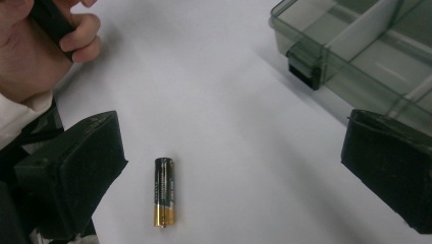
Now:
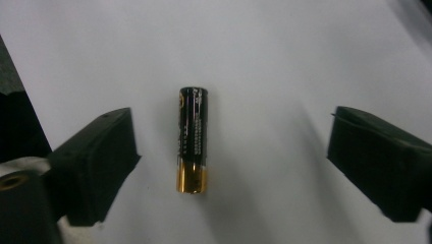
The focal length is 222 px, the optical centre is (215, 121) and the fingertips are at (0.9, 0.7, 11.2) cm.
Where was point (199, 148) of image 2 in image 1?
[165, 195]
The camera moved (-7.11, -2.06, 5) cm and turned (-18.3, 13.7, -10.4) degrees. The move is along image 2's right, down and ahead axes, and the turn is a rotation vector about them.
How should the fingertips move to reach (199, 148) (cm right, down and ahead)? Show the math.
Match in image 1: (165, 195)
Lens distortion: small
Without the rotation = (165, 195) rotated by (18.3, -13.7, 10.4) degrees = (102, 109)
Disparity in x = 102 - 199 = -97 px
Pixels from centre = 102 - 215 = -113 px
Depth = (focal length × move right - pixels from centre × move ahead) / disparity = (222 × (-7.11) - (-113) × 5) / (-97) = (-1578.42 - (-565)) / (-97) = -1013.42 / (-97) = 10.4 cm
Right of the camera = (x - centre x) × depth / focal length = (199 - 215) × 10.4 / 222 = -0.7 cm
Down from the camera = (y - centre y) × depth / focal length = (148 - 121) × 10.4 / 222 = 1.3 cm
Offset = (right, down, depth) - fingertips = (-0.7, 1.3, 10.4) - (0.9, 0.7, 11.2) = (-1.6, 0.6, -0.8) cm
Is that point where the fingertips would close? yes
